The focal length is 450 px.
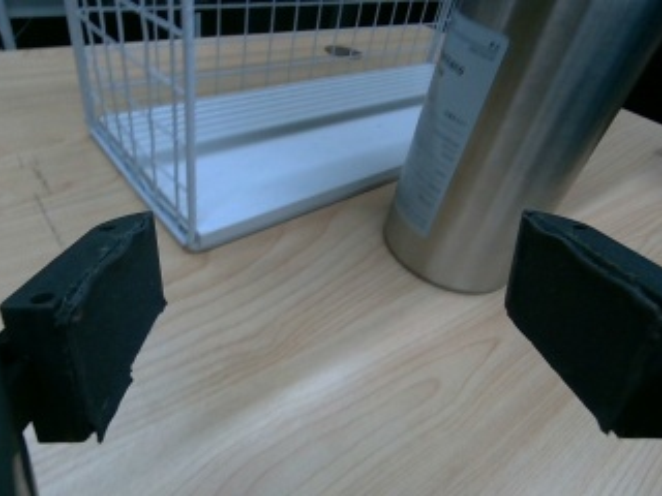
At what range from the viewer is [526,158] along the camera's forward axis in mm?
215

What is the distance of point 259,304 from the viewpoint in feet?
0.789

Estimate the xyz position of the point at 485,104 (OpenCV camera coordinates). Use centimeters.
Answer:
(7.0, -6.5, 20.7)

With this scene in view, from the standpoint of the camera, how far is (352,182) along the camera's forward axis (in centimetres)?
32.0

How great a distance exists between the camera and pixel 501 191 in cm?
22.7

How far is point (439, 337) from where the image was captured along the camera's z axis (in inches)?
9.72

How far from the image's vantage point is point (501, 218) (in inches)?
9.30

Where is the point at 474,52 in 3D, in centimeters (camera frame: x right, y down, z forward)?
(6.3, -8.6, 20.1)

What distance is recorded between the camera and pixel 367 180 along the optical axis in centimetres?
33.0

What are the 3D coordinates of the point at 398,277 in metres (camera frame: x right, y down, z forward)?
(0.040, 0.018, 0.275)

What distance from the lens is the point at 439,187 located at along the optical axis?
0.240m

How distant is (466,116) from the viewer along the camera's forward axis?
0.215 m

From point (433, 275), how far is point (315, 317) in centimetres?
7.6
